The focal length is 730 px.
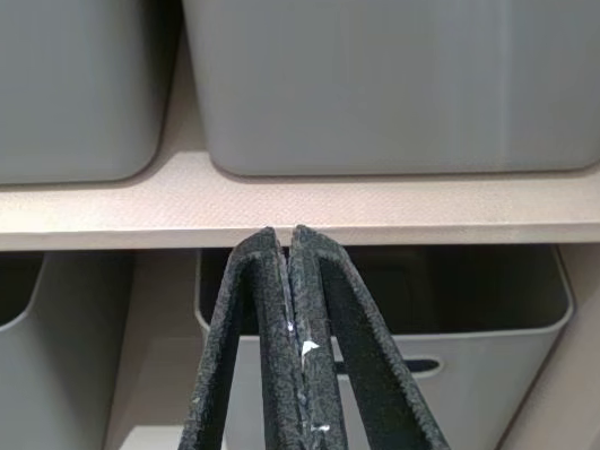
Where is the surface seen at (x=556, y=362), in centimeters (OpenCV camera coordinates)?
(17.9, 9.8, 52.5)

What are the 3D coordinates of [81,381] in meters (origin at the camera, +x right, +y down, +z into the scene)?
(-0.190, 0.137, 0.611)

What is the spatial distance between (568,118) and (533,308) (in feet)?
0.607

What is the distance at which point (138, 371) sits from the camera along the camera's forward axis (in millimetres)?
775

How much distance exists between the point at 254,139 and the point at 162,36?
0.084 metres

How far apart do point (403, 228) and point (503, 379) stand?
17.9 centimetres

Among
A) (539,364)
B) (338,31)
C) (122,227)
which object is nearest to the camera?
(338,31)

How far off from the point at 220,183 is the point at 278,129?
0.055 m

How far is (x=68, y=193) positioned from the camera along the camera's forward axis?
0.414m

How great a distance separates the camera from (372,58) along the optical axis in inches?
14.03

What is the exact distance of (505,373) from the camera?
51.7 cm

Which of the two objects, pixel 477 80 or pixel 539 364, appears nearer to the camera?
pixel 477 80

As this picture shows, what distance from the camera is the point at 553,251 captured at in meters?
0.523

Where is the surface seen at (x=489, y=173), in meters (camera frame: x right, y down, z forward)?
(0.105, -0.028, 0.424)

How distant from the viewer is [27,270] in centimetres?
76.8

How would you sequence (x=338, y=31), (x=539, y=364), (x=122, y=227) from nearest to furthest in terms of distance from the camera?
(x=338, y=31) < (x=122, y=227) < (x=539, y=364)

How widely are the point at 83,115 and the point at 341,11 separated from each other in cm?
14.2

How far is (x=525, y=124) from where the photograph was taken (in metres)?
0.391

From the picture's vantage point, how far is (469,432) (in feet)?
1.921

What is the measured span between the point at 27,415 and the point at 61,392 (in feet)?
0.114

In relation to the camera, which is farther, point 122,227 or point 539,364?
point 539,364

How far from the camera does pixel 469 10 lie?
13.37 inches
